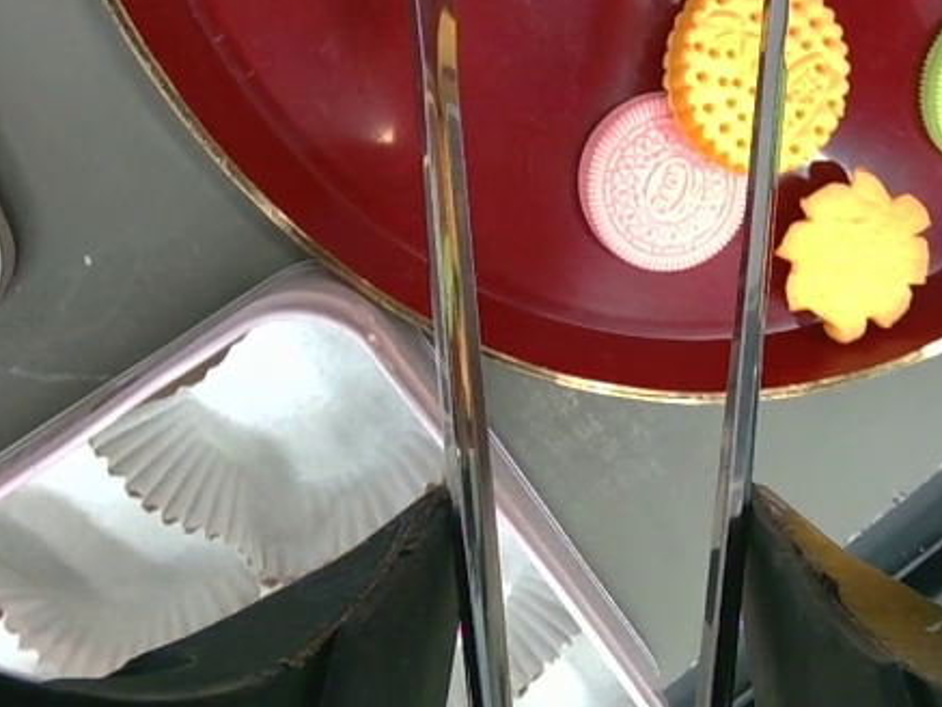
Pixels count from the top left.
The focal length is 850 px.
If the orange flower cookie at pixel (856, 255) should be pushed away from the pink cookie at pixel (660, 203), do the fingers go on its left or right side in the camera image?
1. left 2. right
1. left
Reading the camera's view from left to right, is the gripper reached before the orange flower cookie at pixel (856, 255)?
1. no 2. yes
2. yes
Placing a thin print of this photo face down on a lightbox and looking down through the paper, which side would the pink cookie at pixel (660, 203) appear on: right or left?
1. right 2. left
2. left
